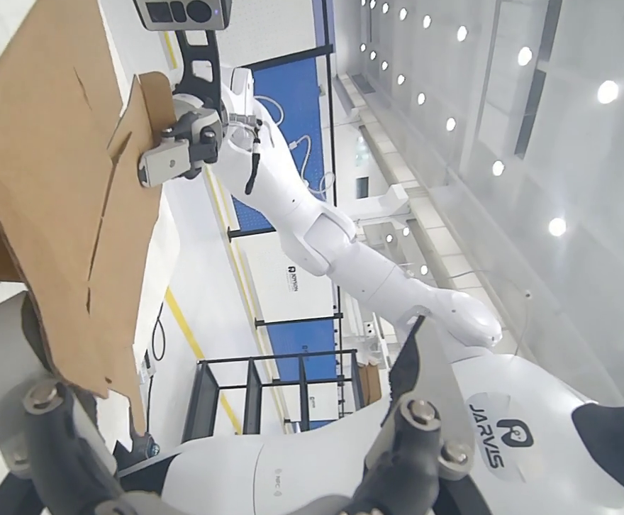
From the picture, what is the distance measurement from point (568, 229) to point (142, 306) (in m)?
4.61

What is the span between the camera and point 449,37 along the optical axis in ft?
17.24

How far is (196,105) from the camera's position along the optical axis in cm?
29.4

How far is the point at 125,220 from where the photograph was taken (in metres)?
0.18

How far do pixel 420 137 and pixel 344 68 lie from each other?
2082mm

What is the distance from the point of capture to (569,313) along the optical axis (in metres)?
4.15

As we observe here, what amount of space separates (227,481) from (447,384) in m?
0.50

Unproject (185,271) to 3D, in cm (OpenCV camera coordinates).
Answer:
(-86.6, 8.6, 225.2)

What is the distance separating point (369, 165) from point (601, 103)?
3337 millimetres

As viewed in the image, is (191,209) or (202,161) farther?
(191,209)

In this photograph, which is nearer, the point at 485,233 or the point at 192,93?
the point at 192,93

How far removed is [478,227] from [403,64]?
3.08 m

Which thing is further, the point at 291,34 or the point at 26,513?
the point at 291,34

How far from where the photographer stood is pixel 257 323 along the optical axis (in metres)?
4.01

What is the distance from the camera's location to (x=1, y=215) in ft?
0.25

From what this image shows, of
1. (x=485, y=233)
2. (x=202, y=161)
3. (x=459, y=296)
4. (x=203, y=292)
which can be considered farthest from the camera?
(x=485, y=233)

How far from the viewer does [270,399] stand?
3.76m

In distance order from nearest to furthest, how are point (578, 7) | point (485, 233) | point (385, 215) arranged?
point (578, 7), point (485, 233), point (385, 215)

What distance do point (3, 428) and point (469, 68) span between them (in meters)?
5.89

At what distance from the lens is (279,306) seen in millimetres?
4077

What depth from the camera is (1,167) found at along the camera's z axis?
8.1 centimetres

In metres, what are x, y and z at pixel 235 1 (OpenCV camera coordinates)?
(-0.519, -1.763, 2.433)

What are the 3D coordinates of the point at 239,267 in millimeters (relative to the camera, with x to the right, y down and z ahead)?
(-804, 109, 3762)
